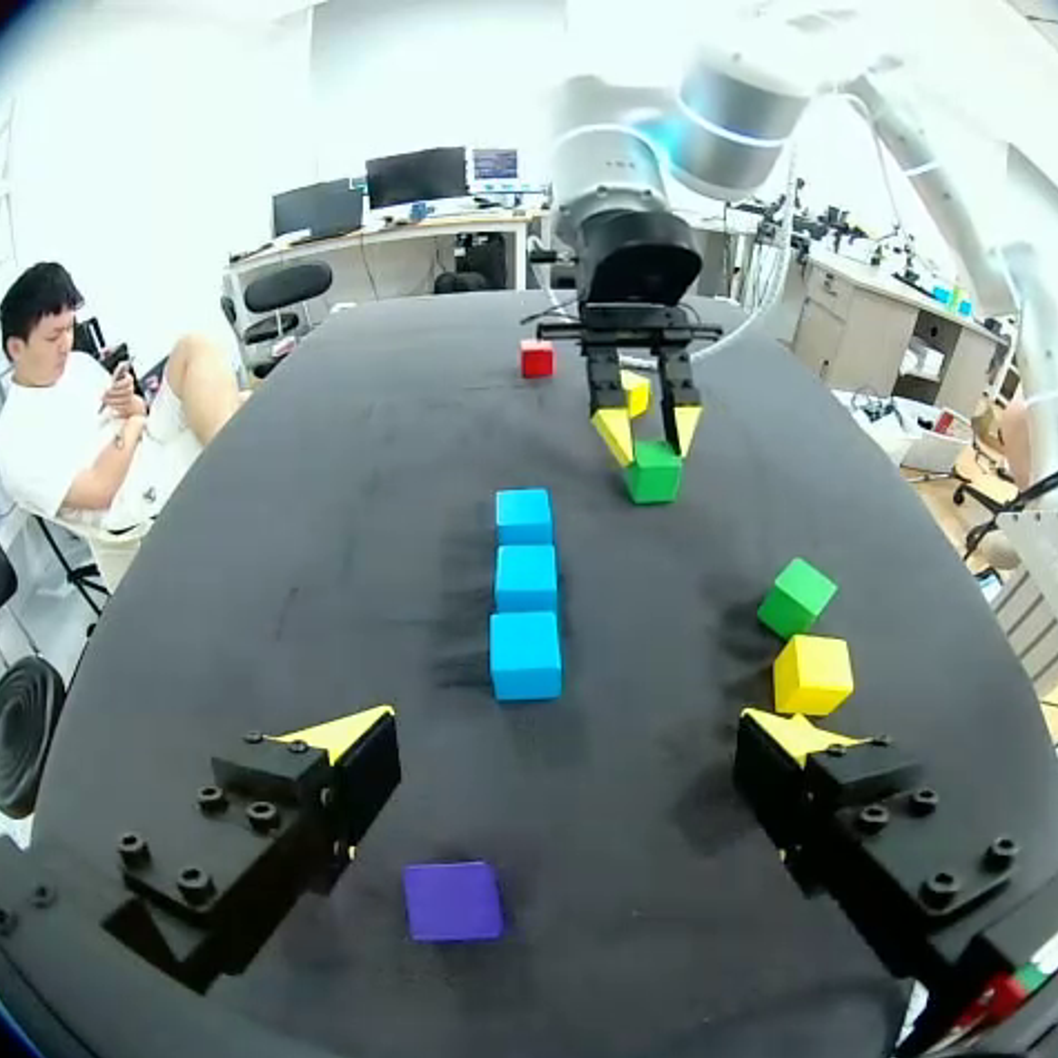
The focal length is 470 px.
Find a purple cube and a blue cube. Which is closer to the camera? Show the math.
Purple cube: pixel (451, 900), depth ~ 12.5 cm
Blue cube: pixel (526, 655), depth ~ 20.0 cm
Comparison: 12.5 < 20.0
Closer to the camera: purple cube
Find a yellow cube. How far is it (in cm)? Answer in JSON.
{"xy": [814, 680], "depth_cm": 19.0}
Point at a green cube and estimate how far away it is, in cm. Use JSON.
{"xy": [802, 591], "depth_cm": 22.8}
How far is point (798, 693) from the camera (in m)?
0.193
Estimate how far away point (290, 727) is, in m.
0.195
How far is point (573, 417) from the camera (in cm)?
39.6
